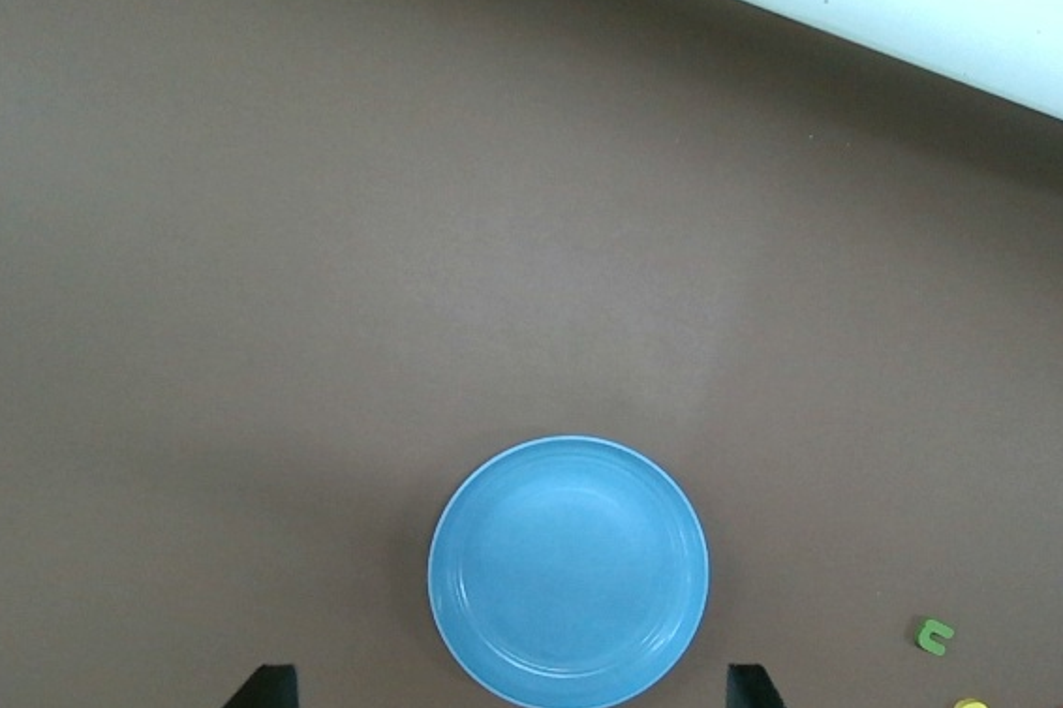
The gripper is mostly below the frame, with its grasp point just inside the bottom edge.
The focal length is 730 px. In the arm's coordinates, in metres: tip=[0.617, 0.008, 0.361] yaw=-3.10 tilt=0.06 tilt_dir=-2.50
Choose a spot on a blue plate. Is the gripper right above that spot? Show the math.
Blue plate: pixel (566, 575)
Spot straight below the gripper: (522, 465)
Gap right in the picture ≈ 0.030 m
Gap up in the picture ≈ -0.083 m
Picture right, in the arm's axes = (cos(yaw), sin(yaw)) = (cos(-3.10), sin(-3.10)) = (-0.999, -0.042)
Picture up, in the arm's axes = (-sin(yaw), cos(yaw)) = (0.042, -0.999)
Move = gap right × picture right + gap up × picture up = 0.030 × (-0.999, -0.042) + (-0.083) × (0.042, -0.999) = (-0.033, 0.082) m
Goal = tip + move = (0.617, 0.008) + (-0.033, 0.082) = (0.584, 0.090) m
Length of the move = √((-0.033)² + 0.082²) = 0.088 m
Lined up (within 0.02 m)? 0.088 ≥ 0.02, so no
